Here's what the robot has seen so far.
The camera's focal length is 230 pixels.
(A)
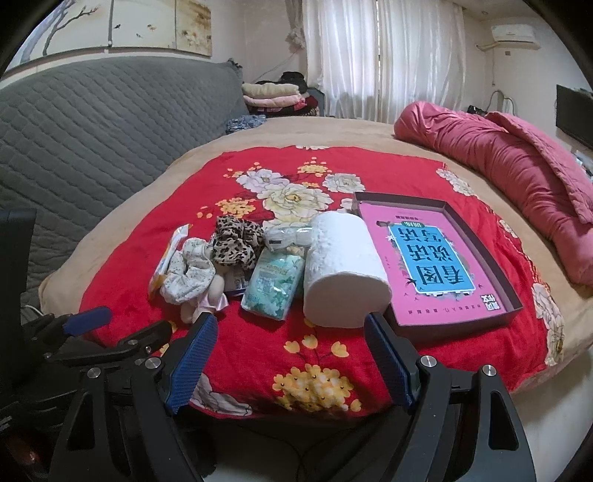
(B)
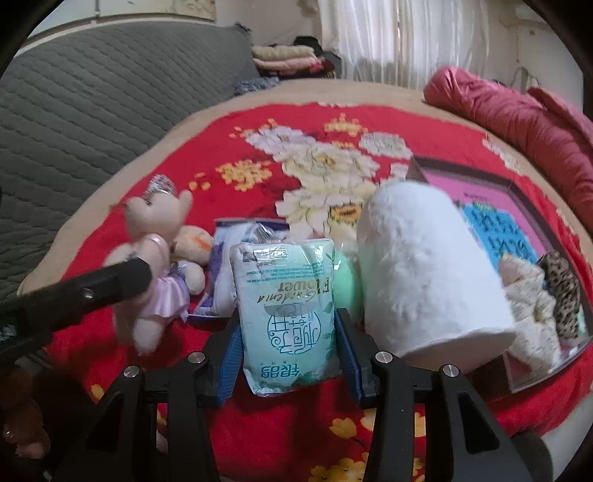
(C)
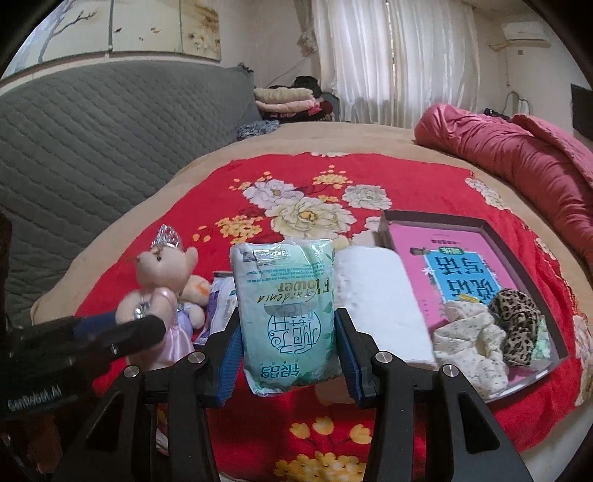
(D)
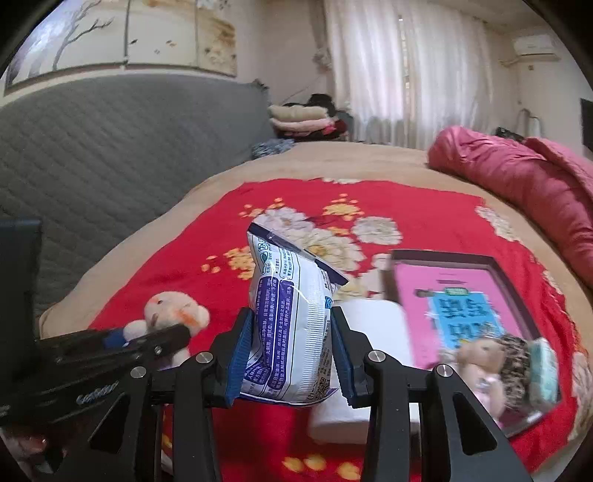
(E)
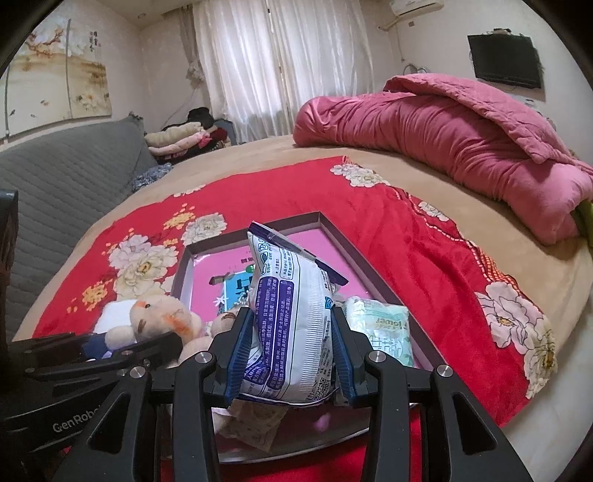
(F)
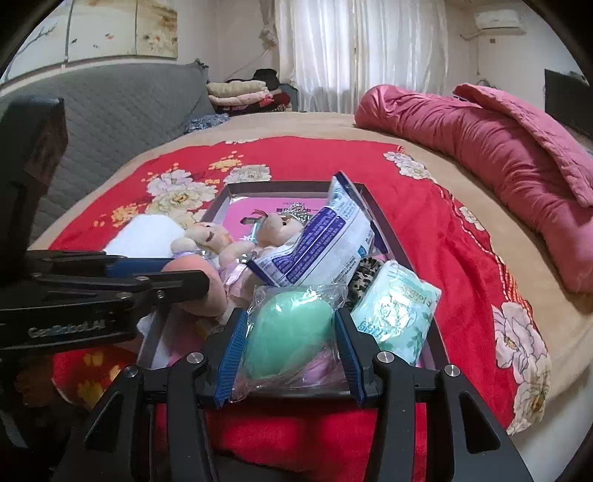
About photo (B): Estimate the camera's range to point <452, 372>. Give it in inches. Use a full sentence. Measured from the camera, point <452, 372> is 2.4 inches away.
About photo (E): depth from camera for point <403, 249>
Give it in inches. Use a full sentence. Point <403, 249> has a depth from the camera of 11.3 inches.
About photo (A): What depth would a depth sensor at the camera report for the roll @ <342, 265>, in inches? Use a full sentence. The range from the camera to the roll @ <342, 265> is 8.3 inches.
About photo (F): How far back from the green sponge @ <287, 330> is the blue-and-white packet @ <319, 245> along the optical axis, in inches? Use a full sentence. Along the optical axis, the blue-and-white packet @ <319, 245> is offset behind the green sponge @ <287, 330> by 1.5 inches.
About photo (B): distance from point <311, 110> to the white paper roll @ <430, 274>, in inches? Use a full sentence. The Euclidean distance from point <311, 110> to the white paper roll @ <430, 274> measures 23.9 inches.
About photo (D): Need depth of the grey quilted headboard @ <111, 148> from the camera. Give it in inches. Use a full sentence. In camera coordinates, the grey quilted headboard @ <111, 148> has a depth of 18.8 inches.
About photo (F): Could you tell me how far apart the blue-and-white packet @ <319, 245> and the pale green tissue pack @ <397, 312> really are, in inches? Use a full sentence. Measured in 3D, the distance from the blue-and-white packet @ <319, 245> to the pale green tissue pack @ <397, 312> is 2.6 inches.
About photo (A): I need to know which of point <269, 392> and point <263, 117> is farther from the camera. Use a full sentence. Of point <269, 392> and point <263, 117>, the camera is farther from point <263, 117>.
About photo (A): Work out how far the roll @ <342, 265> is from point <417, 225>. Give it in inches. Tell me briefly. Straight-line distance, the roll @ <342, 265> to point <417, 225>: 10.8 inches.
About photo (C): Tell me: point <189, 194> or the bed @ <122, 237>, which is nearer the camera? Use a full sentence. From the camera's viewpoint, the closer of point <189, 194> and the bed @ <122, 237> is the bed @ <122, 237>.
